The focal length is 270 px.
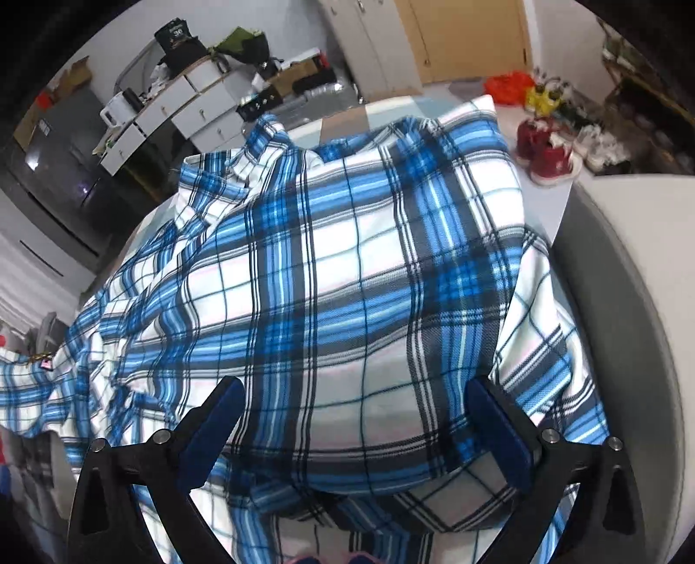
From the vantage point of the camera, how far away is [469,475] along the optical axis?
88 mm

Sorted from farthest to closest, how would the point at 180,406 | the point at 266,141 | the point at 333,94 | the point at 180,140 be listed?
the point at 180,140 → the point at 333,94 → the point at 266,141 → the point at 180,406

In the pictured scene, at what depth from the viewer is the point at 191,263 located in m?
0.188

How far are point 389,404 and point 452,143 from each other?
138 mm

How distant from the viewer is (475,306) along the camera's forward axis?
0.104 metres

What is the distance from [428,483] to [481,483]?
0.075ft

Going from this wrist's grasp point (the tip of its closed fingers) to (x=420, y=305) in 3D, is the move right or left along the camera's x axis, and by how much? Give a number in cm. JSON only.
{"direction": "right", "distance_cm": 2.8}

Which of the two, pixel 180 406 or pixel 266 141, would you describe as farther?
pixel 266 141

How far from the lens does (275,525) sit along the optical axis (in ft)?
0.327

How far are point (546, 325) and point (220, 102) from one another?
1.361 m

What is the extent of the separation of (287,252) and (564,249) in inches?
6.28

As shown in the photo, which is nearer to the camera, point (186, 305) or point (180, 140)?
point (186, 305)

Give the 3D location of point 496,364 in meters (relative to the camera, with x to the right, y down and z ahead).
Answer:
(0.054, 0.024, 0.093)

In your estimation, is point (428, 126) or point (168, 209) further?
point (168, 209)

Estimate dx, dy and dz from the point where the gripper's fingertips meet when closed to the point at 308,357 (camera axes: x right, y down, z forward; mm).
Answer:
(-25, -8, 5)

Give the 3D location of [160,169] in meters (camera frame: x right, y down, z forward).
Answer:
(-1.358, -0.922, 1.342)

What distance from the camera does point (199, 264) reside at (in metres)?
0.182

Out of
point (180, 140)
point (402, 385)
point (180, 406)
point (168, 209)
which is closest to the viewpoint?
point (402, 385)

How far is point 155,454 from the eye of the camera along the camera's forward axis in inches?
2.05

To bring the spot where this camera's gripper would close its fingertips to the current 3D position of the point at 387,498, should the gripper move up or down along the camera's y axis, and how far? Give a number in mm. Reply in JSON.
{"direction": "down", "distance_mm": 49}

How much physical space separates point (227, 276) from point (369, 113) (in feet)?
0.840

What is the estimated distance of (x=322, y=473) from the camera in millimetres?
102

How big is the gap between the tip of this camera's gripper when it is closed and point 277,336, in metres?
0.051

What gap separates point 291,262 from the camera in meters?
0.159

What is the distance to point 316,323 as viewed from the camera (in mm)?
141

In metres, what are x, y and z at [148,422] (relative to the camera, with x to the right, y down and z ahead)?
(-0.167, 0.097, 0.154)

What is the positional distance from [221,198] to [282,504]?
0.281 m
